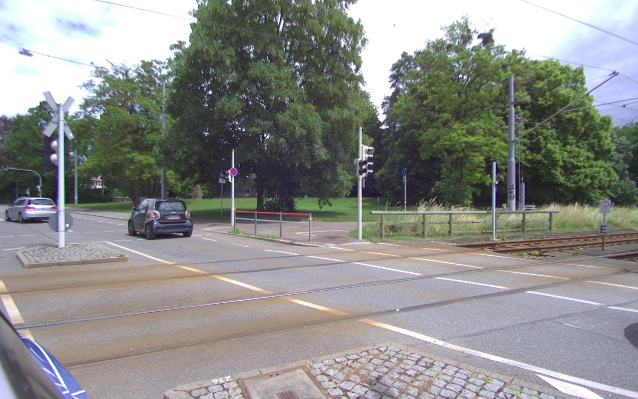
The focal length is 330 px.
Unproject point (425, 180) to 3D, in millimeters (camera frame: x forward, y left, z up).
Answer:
(33795, -11340, 1820)

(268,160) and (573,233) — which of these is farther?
(268,160)

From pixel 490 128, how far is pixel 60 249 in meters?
28.4

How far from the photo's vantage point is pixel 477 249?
8.85 m

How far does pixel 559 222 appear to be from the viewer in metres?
17.0

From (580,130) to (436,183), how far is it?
13.4 meters

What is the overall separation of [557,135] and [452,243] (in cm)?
2881

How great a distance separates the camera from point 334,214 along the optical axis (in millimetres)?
20257

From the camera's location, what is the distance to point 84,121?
1411 inches

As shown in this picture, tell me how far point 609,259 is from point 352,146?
16.6 m

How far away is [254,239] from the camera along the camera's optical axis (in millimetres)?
10978

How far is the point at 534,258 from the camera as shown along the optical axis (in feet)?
25.5

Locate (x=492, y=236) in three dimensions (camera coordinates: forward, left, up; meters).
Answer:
(12.25, -6.61, -1.38)

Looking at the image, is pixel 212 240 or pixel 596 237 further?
pixel 596 237

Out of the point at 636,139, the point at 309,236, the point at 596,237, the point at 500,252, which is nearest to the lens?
the point at 500,252

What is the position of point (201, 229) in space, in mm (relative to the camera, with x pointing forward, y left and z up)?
(13739, 4678, -1250)

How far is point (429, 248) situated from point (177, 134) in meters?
16.7

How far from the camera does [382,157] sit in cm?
4674

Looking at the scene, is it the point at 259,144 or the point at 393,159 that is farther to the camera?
the point at 393,159

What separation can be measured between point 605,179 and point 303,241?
112 feet

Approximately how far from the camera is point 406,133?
36.2 meters

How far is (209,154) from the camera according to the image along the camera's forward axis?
21.8 meters

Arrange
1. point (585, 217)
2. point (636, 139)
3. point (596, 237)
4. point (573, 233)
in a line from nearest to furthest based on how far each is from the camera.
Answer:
point (596, 237) → point (573, 233) → point (585, 217) → point (636, 139)
